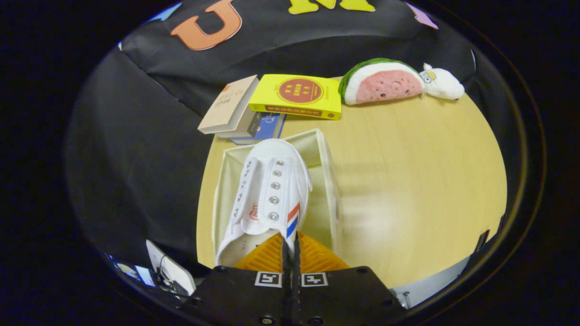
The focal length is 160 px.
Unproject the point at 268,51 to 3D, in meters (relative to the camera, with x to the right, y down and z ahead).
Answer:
(-0.095, -0.523, 0.469)

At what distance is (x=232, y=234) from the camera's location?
0.119 metres

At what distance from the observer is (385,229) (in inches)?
9.81

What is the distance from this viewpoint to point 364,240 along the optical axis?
25.6 centimetres

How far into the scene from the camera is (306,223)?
1.043 ft

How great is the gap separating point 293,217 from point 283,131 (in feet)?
1.231

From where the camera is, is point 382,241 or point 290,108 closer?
point 382,241

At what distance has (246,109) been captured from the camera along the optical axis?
0.448 meters

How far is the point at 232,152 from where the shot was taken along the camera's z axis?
0.277 metres

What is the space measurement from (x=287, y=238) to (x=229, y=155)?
217mm

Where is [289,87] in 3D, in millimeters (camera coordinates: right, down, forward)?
(-3, -268, 426)

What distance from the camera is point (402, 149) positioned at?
0.313 metres

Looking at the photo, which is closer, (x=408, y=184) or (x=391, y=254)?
(x=391, y=254)

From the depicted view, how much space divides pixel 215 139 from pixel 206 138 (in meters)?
0.321

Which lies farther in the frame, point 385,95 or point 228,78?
point 228,78

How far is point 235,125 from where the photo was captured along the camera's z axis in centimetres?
43.1

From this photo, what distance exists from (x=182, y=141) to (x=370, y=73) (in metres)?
0.929

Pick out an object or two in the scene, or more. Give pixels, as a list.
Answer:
- open storage box (326,180)
